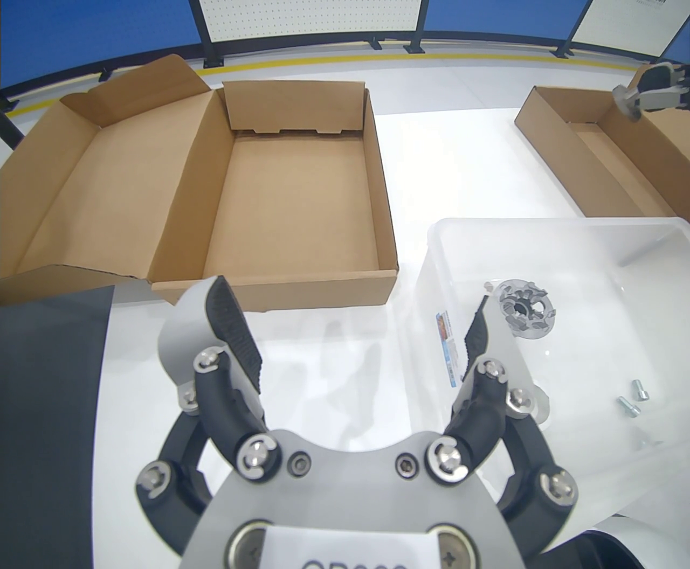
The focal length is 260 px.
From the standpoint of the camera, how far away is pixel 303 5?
4.105 feet

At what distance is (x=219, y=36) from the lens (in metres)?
1.286

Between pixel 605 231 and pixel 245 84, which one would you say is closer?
pixel 605 231

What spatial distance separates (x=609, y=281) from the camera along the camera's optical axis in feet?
1.002

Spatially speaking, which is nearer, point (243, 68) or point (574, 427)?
point (574, 427)

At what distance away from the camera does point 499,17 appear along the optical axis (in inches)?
57.15

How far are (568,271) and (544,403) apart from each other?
17.0 cm

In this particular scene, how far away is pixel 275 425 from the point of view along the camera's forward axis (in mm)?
234

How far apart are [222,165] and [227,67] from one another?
1.574 metres

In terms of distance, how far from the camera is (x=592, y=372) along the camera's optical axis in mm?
258

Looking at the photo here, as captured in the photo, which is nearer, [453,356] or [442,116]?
[453,356]

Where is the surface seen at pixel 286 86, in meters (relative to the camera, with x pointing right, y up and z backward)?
(-0.072, 0.281, -0.352)

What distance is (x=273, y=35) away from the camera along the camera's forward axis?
135.6 cm

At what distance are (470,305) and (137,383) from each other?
36.1 cm

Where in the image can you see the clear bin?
[540, 224]

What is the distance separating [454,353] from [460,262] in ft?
0.422

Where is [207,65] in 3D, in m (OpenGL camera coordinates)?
(-0.745, 1.263, -1.396)

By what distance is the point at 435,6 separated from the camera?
1355 millimetres
